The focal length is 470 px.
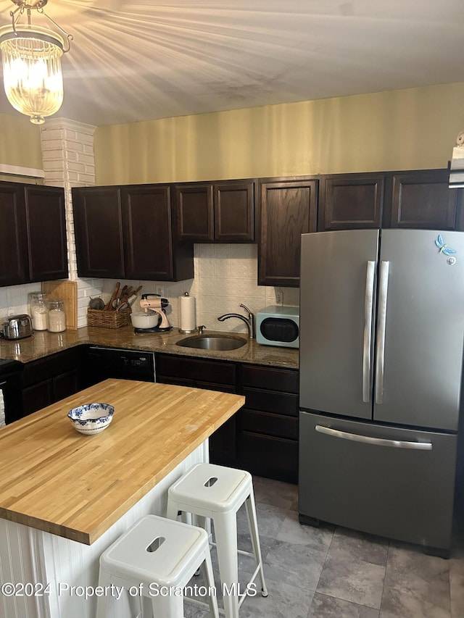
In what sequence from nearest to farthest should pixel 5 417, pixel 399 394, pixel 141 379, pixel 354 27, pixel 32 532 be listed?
pixel 32 532, pixel 354 27, pixel 399 394, pixel 5 417, pixel 141 379

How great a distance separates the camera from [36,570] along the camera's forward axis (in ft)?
5.08

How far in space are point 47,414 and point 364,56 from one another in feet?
7.93

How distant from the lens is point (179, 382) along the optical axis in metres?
3.46

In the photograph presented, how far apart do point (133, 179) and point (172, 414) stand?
103 inches

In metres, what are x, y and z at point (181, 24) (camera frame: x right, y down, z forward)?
(-0.22, -1.26, 2.08)

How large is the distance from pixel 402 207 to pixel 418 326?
0.90 meters

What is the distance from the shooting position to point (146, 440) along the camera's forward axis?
6.14ft

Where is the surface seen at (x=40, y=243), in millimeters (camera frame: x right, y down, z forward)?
(-1503, -519, 3701)

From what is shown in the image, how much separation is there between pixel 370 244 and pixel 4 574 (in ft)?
7.02

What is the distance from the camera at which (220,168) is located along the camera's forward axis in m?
3.76

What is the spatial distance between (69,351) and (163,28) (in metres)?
2.35

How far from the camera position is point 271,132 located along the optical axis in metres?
3.55

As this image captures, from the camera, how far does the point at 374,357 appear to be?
252cm

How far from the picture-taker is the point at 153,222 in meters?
3.71

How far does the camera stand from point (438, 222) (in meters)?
2.86

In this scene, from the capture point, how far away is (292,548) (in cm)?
264

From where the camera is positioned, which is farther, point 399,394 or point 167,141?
point 167,141

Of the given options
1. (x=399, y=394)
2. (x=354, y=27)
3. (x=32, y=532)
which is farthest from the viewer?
(x=399, y=394)

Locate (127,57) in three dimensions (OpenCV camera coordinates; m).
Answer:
(-0.55, -1.32, 2.47)

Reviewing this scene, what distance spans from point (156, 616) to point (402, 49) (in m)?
2.73

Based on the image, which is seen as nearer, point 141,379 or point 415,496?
point 415,496
